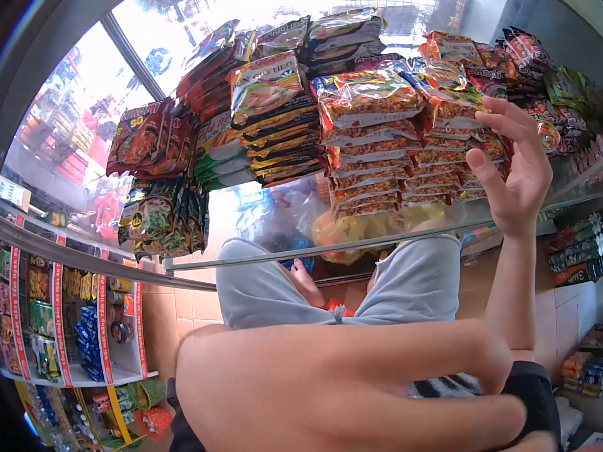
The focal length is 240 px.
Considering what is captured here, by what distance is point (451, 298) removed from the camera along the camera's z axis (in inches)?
16.97

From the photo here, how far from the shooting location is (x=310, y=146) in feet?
1.394

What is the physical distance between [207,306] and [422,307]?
1107 millimetres

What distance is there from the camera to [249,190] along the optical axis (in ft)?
3.490

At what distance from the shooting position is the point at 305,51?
36.0cm

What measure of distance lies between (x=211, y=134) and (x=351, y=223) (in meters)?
0.576

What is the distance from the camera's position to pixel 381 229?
89.1 centimetres

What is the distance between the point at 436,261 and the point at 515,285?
0.244 m

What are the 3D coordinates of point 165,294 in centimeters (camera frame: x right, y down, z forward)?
(-82.6, 40.4, 121.4)

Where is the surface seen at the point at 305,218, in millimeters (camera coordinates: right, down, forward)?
(16, -29, 963)

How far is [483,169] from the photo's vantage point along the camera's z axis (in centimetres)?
15.8

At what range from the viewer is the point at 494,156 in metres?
0.329

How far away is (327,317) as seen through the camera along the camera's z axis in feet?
1.566

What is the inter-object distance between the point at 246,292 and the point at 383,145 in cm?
40.0

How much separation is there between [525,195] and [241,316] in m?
0.537

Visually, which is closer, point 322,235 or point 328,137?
point 328,137

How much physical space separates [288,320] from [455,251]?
419mm

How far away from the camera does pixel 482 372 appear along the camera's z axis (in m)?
0.221

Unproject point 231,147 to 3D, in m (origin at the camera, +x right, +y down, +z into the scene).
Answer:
(-0.140, -0.150, 0.433)
